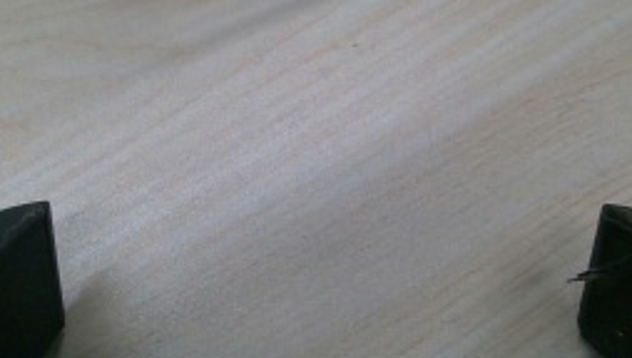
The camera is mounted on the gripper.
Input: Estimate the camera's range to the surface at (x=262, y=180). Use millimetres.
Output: 111 millimetres
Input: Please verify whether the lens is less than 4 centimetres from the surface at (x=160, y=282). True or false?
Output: False
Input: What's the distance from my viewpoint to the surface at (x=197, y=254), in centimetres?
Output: 10.3 centimetres
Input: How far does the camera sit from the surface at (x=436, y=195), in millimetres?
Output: 112 millimetres
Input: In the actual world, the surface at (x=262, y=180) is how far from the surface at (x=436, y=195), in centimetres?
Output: 3.6 centimetres
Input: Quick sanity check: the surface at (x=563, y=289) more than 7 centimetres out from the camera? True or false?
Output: True
